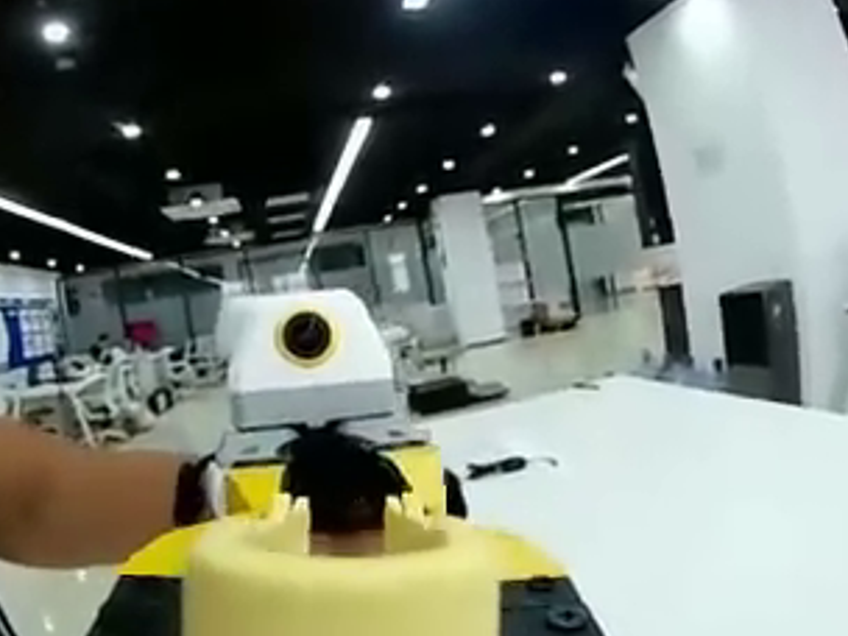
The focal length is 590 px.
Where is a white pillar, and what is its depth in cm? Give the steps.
Location: (464, 249)
Endpoints: (455, 197), (482, 345)
Apparent size = √((482 - 455)² + (345 - 197)²) = 150 px
Physical size ≈ 126.3 cm
Distance from the camera = focal length × physical size / apparent size = 590 × 126.3 / 150 = 496.8 cm
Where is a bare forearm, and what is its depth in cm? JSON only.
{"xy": [37, 497], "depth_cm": 34.3}
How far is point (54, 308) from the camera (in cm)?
523.2
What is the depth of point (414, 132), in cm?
444.8
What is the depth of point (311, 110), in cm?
410.7
